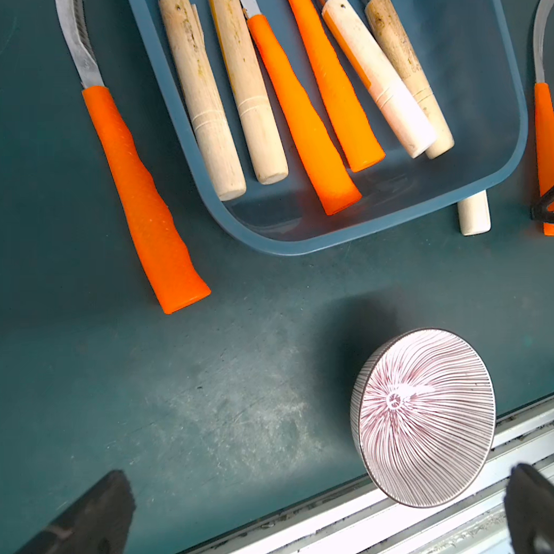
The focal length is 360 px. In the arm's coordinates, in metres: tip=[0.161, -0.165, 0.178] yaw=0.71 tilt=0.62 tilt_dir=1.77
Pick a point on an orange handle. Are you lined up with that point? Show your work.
Orange handle: pixel (180, 288)
Where the gripper would land if it went straight down: (227, 389)
Gap right in the picture: about -0.033 m
Gap up in the picture: about 0.065 m
Picture right, in the arm's axes = (cos(yaw), sin(yaw)) = (cos(0.71), sin(0.71)) = (0.758, 0.652)
Picture up, in the arm's axes = (-sin(yaw), cos(yaw)) = (-0.652, 0.758)
Move = gap right * picture right + gap up * picture up = -0.033 * (0.758, 0.652) + 0.065 * (-0.652, 0.758) = (-0.067, 0.028) m
Goal = tip + move = (0.161, -0.165) + (-0.067, 0.028) = (0.094, -0.137) m
Length of the move = sqrt((-0.067)^2 + 0.028^2) = 0.073 m
Lined up (within 0.02 m)? 0.073 >= 0.02, so no
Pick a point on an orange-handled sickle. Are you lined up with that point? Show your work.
Orange-handled sickle: pixel (347, 115)
Where the gripper would land if it went straight down: (227, 389)
Gap right in the picture: about 0.085 m
Gap up in the picture: about 0.191 m
Picture right, in the arm's axes = (cos(yaw), sin(yaw)) = (cos(0.71), sin(0.71)) = (0.758, 0.652)
Picture up, in the arm's axes = (-sin(yaw), cos(yaw)) = (-0.652, 0.758)
Move = gap right * picture right + gap up * picture up = 0.085 * (0.758, 0.652) + 0.191 * (-0.652, 0.758) = (-0.060, 0.200) m
Goal = tip + move = (0.161, -0.165) + (-0.060, 0.200) = (0.101, 0.035) m
Length of the move = sqrt((-0.060)^2 + 0.200^2) = 0.209 m
Lined up (within 0.02 m)? 0.209 >= 0.02, so no
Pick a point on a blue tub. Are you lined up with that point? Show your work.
Blue tub: pixel (454, 19)
Where the gripper would land if it went straight down: (227, 389)
Gap right in the picture: about 0.163 m
Gap up in the picture: about 0.261 m
Picture right, in the arm's axes = (cos(yaw), sin(yaw)) = (cos(0.71), sin(0.71)) = (0.758, 0.652)
Picture up, in the arm's axes = (-sin(yaw), cos(yaw)) = (-0.652, 0.758)
Move = gap right * picture right + gap up * picture up = 0.163 * (0.758, 0.652) + 0.261 * (-0.652, 0.758) = (-0.047, 0.304) m
Goal = tip + move = (0.161, -0.165) + (-0.047, 0.304) = (0.114, 0.139) m
Length of the move = sqrt((-0.047)^2 + 0.304^2) = 0.308 m
Lined up (within 0.02 m)? 0.308 >= 0.02, so no
